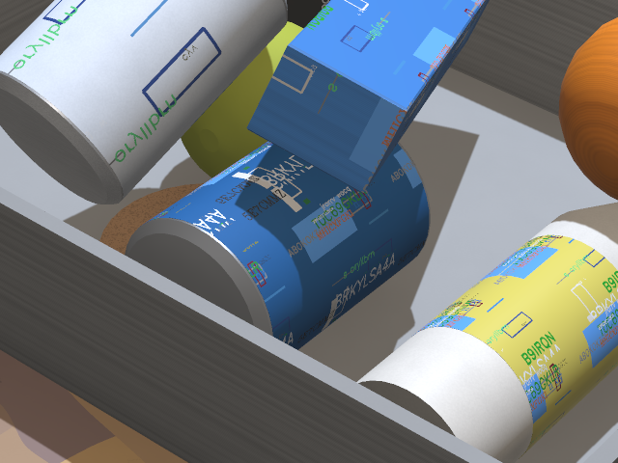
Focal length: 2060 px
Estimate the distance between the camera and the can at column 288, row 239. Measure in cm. 77.3 cm.
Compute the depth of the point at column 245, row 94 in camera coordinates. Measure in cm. 86.0 cm.
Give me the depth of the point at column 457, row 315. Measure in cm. 76.2 cm.
